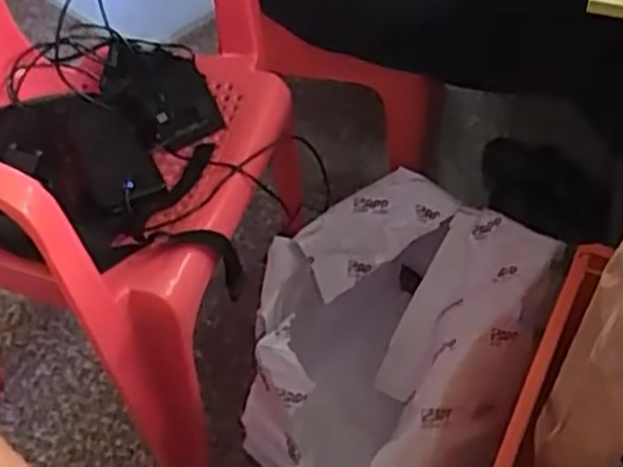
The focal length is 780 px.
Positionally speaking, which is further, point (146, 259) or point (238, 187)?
point (238, 187)

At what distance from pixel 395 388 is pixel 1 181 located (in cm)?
50.0

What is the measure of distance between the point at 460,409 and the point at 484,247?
0.724 ft

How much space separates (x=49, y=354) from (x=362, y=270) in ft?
1.532

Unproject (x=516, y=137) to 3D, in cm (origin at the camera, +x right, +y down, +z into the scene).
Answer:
(37.0, -17.2, 138.0)

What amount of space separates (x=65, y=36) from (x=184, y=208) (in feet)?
0.884

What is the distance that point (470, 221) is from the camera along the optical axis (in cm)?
99.1

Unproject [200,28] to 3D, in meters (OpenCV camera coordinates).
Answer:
(-0.233, -0.439, 1.742)

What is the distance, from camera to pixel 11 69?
94.6 cm

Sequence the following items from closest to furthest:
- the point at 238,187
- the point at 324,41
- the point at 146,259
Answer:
the point at 146,259
the point at 238,187
the point at 324,41

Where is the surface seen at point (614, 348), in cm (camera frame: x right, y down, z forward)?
(19.3, 7.4, 47.6)

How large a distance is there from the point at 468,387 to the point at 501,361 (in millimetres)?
62

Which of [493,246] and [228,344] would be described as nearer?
[493,246]

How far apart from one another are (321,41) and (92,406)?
22.74 inches

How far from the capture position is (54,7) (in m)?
1.689

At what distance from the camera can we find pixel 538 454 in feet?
2.260

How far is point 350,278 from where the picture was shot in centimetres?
101.9

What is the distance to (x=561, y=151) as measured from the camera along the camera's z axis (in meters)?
1.348

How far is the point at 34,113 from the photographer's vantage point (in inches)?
36.47

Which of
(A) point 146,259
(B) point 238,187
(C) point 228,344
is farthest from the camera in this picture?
(C) point 228,344

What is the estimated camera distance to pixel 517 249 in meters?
0.933

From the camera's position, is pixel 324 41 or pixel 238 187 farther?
pixel 324 41

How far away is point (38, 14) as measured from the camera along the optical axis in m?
1.681
